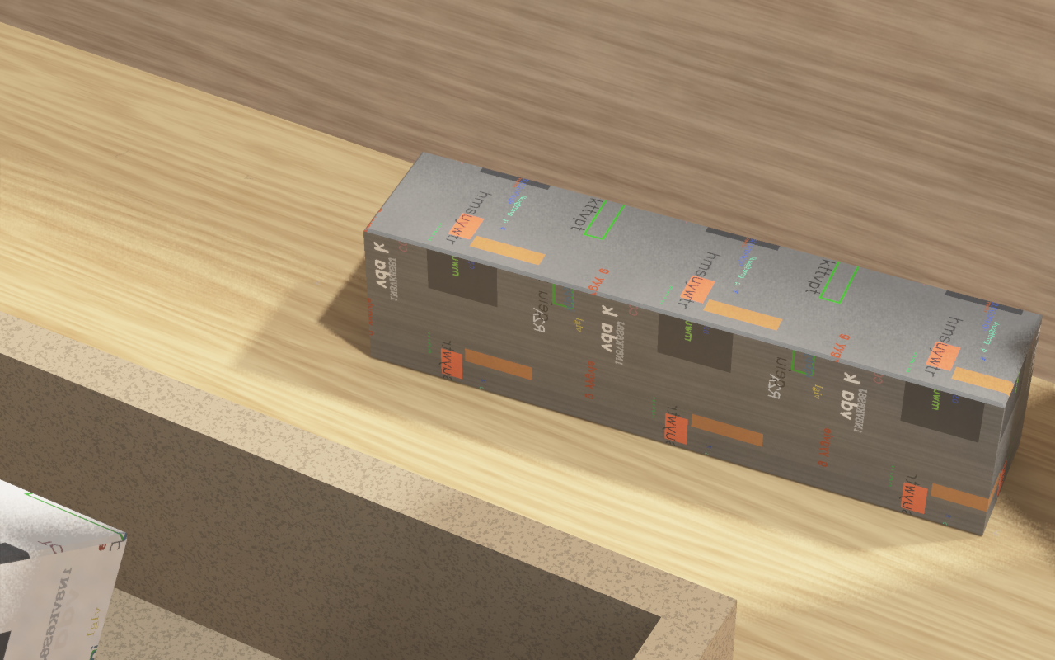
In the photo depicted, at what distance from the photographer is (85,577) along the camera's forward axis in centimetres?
42.0

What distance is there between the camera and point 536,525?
1.850 feet

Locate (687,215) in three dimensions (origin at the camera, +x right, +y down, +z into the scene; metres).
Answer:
(0.057, -0.040, 0.880)

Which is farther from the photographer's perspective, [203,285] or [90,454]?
[203,285]

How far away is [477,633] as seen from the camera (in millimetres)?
580

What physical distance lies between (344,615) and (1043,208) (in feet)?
1.01

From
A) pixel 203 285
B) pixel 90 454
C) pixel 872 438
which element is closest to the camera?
pixel 90 454

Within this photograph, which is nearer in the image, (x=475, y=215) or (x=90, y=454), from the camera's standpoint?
(x=90, y=454)

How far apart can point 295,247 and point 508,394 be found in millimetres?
93

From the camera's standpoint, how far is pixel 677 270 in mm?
671

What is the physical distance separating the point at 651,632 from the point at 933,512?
150 millimetres

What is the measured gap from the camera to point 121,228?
76.1 cm

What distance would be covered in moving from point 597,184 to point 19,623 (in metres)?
0.51

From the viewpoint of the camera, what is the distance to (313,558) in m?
0.59

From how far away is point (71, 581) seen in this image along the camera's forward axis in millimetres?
416

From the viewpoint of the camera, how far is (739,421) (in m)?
0.67

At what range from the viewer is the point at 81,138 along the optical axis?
0.80m

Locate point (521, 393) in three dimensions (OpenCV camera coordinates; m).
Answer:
(-0.002, 0.018, 0.700)

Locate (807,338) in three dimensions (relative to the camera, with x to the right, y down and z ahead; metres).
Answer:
(0.073, 0.002, 0.650)

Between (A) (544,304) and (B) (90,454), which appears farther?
(A) (544,304)

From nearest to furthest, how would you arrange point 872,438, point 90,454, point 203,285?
1. point 90,454
2. point 872,438
3. point 203,285

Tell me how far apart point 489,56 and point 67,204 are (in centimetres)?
18.0

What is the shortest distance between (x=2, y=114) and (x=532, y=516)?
0.814 feet
